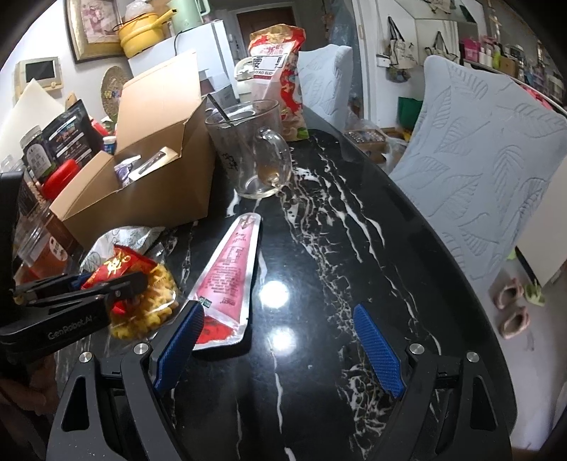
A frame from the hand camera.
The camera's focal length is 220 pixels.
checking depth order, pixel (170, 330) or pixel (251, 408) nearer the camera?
pixel (170, 330)
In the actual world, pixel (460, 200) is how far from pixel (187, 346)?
about 21.6 in
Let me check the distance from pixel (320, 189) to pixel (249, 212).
about 3.7 in
